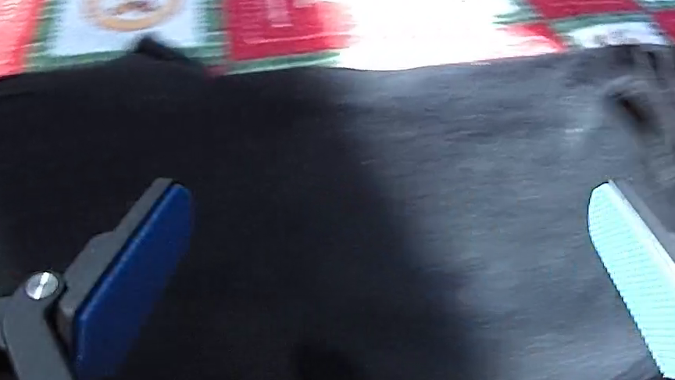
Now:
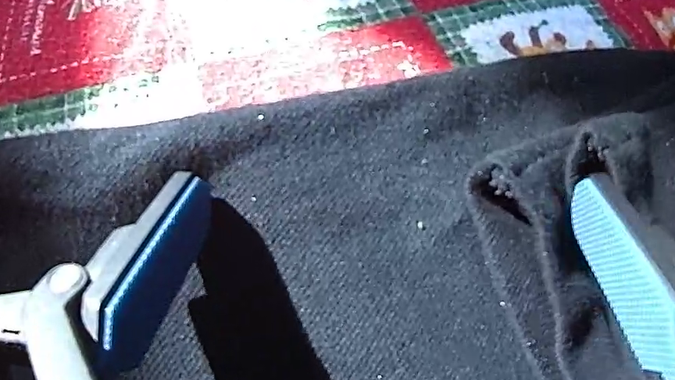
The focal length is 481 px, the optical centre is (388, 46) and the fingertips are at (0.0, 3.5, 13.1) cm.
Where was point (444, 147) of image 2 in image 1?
[577, 92]
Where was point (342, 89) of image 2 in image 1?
[522, 55]
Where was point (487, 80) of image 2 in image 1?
[599, 56]
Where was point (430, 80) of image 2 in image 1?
[567, 53]
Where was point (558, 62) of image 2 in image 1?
[638, 50]
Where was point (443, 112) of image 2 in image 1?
[574, 73]
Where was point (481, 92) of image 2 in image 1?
[596, 63]
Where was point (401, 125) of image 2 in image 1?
[554, 77]
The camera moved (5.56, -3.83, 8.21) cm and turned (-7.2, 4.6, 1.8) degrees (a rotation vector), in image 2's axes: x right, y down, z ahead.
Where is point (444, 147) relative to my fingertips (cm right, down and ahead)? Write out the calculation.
Same point in image 1: (577, 92)
Lens distortion: small
Corrected for the turn = (577, 92) rotated by (7.2, -4.6, -1.8) degrees = (533, 26)
Parallax in y = 26 - 147 = -121 px
Pixels from centre = 26 - 46 = -20 px
Depth = (focal length * move down - pixels from centre * move ahead) / parallax = (481 * (-3.83) - (-20) * 8.21) / (-121) = (-1842.23 - (-164.2)) / (-121) = -1678.03 / (-121) = 13.9 cm
Right of the camera = (x - centre x) * depth / focal length = (444 - 388) * 13.9 / 481 = 1.6 cm
Down from the camera = (y - centre y) * depth / focal length = (147 - 46) * 13.9 / 481 = 2.9 cm
Offset = (right, down, depth) - fingertips = (1.6, 2.9, 13.9) - (0.0, 3.5, 13.1) = (1.6, -0.6, 0.8) cm
Between the fingers? maybe
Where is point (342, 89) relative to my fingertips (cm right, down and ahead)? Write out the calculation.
Same point in image 1: (522, 55)
Lens distortion: small
Corrected for the turn = (522, 55) rotated by (7.2, -4.6, -1.8) degrees = (481, -9)
Parallax in x = 481 - 342 = 139 px
Pixels from centre = 481 - 388 = 93 px
Depth = (focal length * move right - pixels from centre * move ahead) / parallax = (481 * 5.56 - 93 * 8.21) / 139 = (2674.36 - 763.53) / 139 = 1910.83 / 139 = 13.7 cm
Right of the camera = (x - centre x) * depth / focal length = (342 - 388) * 13.7 / 481 = -1.3 cm
Down from the camera = (y - centre y) * depth / focal length = (89 - 46) * 13.7 / 481 = 1.2 cm
Offset = (right, down, depth) - fingertips = (-1.3, 1.2, 13.7) - (0.0, 3.5, 13.1) = (-1.3, -2.3, 0.6) cm
Between the fingers? no
